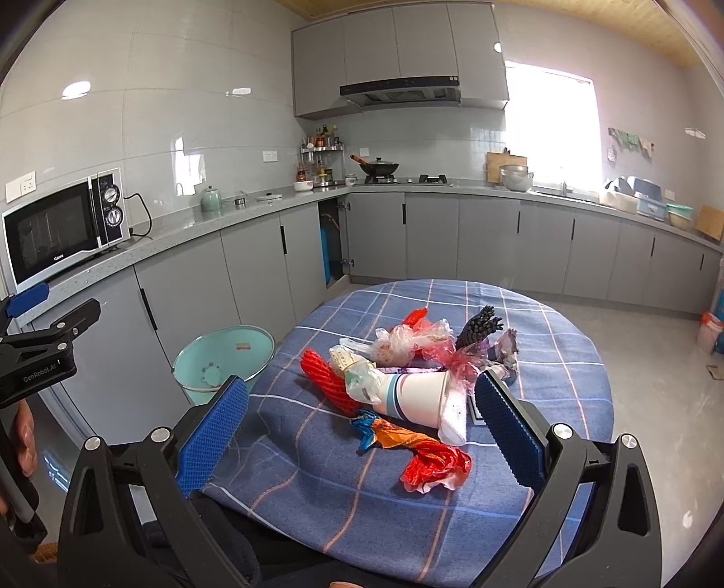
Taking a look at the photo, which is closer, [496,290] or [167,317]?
[496,290]

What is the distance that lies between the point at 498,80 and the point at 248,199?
2042 millimetres

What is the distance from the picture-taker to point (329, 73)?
1.809 meters

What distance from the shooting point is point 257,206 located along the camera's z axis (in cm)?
115.8

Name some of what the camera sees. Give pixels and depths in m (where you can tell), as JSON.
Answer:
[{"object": "white paper cup", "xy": [418, 398], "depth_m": 0.301}, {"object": "blue checked cloth", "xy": [494, 494], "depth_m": 0.204}, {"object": "red-orange wrapper", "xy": [425, 457], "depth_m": 0.247}, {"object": "red foam net", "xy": [327, 379]}]

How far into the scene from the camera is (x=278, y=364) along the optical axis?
43.5 centimetres

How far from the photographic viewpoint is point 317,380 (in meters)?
0.363

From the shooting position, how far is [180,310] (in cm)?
84.7

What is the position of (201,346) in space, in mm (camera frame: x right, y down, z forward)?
(-354, 113, 557)

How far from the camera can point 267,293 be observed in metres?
1.319

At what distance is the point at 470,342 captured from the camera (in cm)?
31.8

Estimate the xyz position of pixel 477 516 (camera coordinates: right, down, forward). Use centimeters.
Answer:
(11.4, 21.0, 18.6)

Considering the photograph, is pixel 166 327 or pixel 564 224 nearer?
pixel 166 327

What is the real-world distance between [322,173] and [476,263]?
1579 mm

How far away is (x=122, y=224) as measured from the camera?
66.3cm

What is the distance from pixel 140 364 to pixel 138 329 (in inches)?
4.61

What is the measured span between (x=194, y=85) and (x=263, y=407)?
6.082 feet

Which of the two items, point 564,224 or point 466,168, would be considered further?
point 466,168
